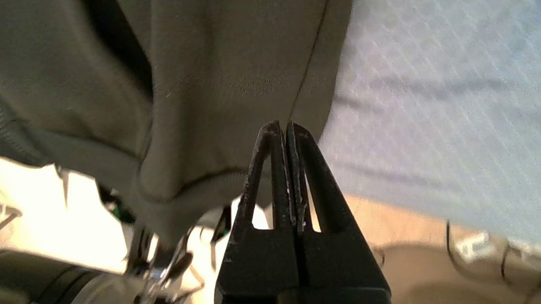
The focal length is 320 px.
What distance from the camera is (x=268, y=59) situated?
19.9 cm

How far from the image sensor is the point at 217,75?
19.7cm

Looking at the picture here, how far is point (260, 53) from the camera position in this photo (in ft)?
0.643

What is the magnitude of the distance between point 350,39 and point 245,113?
0.092 metres

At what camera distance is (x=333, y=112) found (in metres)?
0.265

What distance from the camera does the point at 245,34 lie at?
0.185 meters

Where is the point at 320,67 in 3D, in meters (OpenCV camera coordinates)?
(0.033, -0.056, 0.212)

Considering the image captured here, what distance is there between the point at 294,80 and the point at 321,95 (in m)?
0.026

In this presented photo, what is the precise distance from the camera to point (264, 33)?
18.7 cm

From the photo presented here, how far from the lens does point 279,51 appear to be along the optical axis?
19.7 centimetres

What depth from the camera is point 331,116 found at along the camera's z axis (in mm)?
267

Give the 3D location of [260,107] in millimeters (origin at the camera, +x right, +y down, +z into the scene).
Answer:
(-7, -30, 218)

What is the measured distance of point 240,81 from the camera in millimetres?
206

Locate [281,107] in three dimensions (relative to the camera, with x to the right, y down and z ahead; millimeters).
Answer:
(7, -31, 217)
